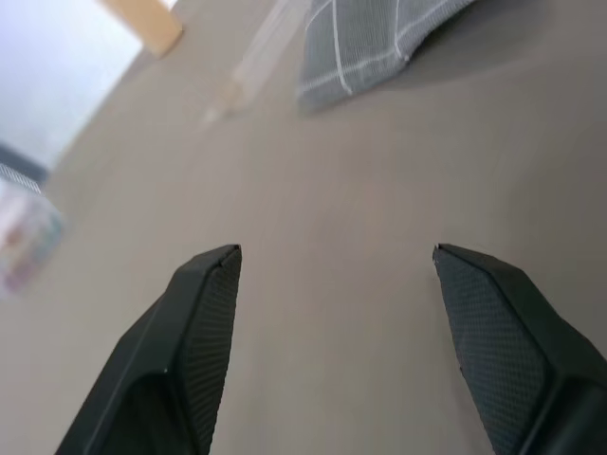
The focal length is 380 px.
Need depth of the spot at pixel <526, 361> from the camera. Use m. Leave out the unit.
0.062
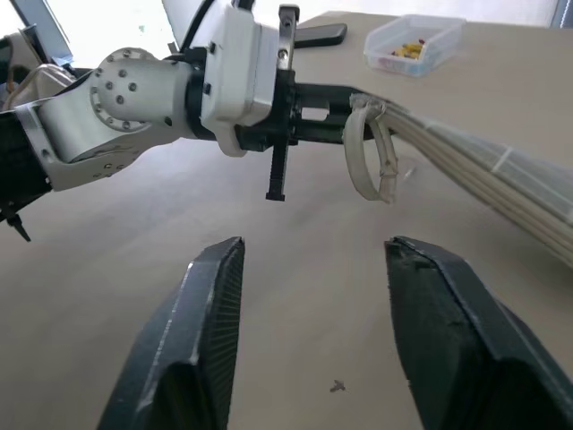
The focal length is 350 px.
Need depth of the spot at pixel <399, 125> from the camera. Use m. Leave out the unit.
0.222
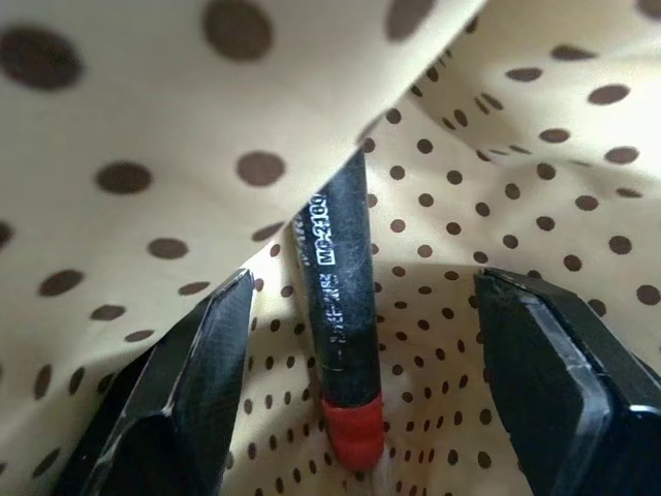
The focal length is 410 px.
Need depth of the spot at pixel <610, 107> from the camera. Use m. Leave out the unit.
0.061
